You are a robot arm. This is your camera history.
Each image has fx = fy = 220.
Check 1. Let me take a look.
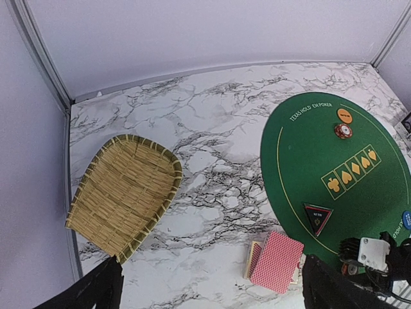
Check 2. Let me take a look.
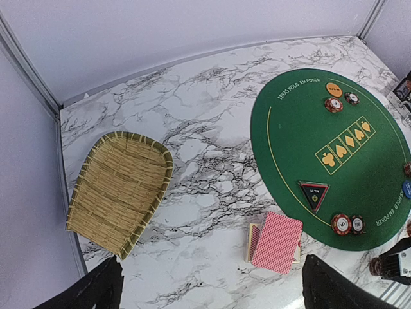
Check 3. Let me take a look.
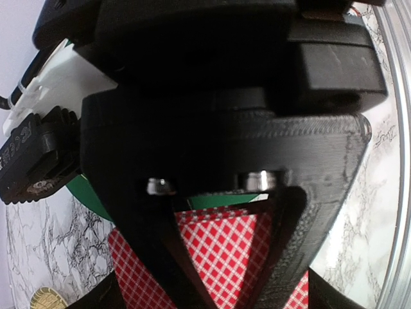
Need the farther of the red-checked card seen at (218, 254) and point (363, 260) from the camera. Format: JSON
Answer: {"result": "point (363, 260)"}
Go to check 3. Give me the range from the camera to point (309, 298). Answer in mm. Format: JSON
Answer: {"result_mm": 65}
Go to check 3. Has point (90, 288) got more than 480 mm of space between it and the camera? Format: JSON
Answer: {"result": false}
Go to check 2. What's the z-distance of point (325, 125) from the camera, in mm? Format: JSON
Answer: {"result_mm": 450}
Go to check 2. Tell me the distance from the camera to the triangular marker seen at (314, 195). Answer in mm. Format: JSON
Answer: {"result_mm": 374}
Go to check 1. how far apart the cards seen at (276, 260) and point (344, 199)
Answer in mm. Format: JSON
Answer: {"result_mm": 218}
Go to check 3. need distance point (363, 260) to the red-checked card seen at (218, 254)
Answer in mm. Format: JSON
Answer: {"result_mm": 221}
